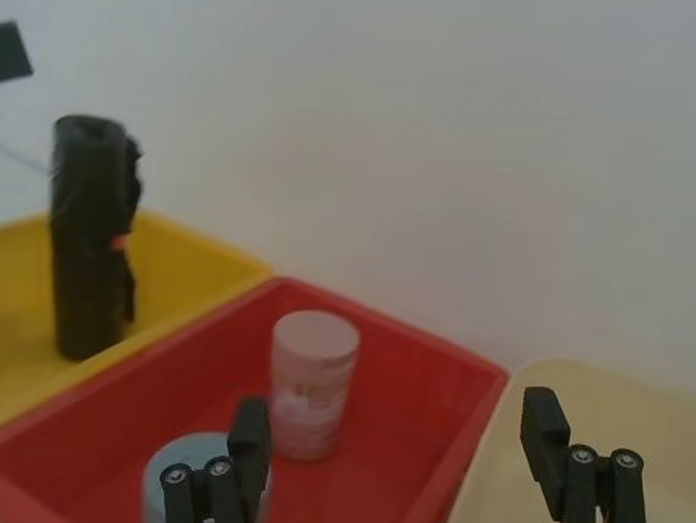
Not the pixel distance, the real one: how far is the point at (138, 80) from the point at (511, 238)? ~37.1 cm.
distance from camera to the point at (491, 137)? ~40.1 cm.
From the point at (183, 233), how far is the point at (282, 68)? ~14.8 cm.
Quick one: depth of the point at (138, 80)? ~56.5 cm.
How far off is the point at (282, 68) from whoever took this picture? ~46.7 cm.
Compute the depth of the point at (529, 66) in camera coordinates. ~37.3 cm.
